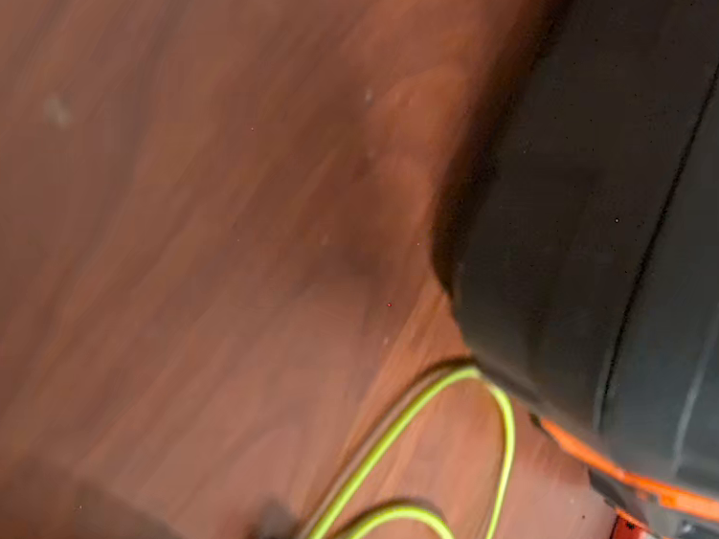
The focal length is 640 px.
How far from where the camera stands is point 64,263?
0.218 ft

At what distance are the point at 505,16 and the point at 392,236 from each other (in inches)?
1.97

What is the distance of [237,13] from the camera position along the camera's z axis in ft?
0.244

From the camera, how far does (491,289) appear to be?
0.371 feet

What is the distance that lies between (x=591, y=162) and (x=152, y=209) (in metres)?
0.071

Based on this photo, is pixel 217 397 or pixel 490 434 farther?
pixel 490 434

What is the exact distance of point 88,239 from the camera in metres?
0.068

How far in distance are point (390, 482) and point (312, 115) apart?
0.087 metres

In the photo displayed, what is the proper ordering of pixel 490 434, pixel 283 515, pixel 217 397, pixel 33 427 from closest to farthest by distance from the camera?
pixel 33 427
pixel 217 397
pixel 283 515
pixel 490 434

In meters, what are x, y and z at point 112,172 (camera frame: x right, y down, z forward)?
(-0.026, -0.010, 0.068)

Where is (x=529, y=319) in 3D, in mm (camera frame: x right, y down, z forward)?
(29, 7, 108)

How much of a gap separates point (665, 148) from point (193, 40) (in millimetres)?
73

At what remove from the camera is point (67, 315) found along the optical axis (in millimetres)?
69

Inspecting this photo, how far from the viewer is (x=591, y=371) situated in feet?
0.335

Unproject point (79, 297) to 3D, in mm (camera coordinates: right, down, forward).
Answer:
(-30, 3, 69)

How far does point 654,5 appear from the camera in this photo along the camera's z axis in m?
0.111

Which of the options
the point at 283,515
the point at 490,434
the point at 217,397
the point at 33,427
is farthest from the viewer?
the point at 490,434

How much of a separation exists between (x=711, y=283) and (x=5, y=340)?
90 mm

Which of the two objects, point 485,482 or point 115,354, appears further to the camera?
point 485,482

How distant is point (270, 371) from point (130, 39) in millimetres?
52

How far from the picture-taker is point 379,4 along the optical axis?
3.74 inches

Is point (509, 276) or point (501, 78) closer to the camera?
point (509, 276)

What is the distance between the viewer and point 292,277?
9.7 cm
